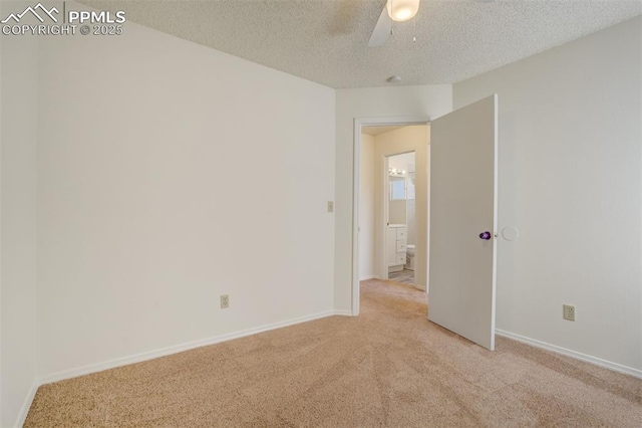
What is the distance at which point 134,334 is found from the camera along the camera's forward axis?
1.96m

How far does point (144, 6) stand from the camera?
1.79 meters

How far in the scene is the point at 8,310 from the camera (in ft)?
4.27

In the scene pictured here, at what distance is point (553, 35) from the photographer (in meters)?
2.05

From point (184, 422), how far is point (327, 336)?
1.26m

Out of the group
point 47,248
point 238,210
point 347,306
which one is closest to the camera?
point 47,248

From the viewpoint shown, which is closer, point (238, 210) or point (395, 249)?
point (238, 210)

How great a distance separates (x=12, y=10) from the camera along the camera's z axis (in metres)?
1.46

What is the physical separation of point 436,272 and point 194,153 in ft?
8.13

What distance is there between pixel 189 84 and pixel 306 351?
7.46 ft

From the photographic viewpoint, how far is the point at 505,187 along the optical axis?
2.49 meters

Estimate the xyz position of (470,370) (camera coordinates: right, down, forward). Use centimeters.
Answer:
(103, 107, 189)

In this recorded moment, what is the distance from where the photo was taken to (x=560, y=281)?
2186mm

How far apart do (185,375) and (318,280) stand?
4.67 ft

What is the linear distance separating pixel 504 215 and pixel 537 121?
83cm

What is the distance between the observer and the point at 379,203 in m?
4.70

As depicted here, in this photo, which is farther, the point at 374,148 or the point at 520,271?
the point at 374,148

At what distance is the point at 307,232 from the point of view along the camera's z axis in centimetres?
280

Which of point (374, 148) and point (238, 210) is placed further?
point (374, 148)

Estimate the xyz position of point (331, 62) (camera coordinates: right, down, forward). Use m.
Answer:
(0.09, -1.34, 2.43)

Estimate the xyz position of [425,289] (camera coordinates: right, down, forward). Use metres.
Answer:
(1.48, 1.07, 3.89)

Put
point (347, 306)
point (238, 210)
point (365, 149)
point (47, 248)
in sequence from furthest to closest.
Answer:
point (365, 149) → point (347, 306) → point (238, 210) → point (47, 248)

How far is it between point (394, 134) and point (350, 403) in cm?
389
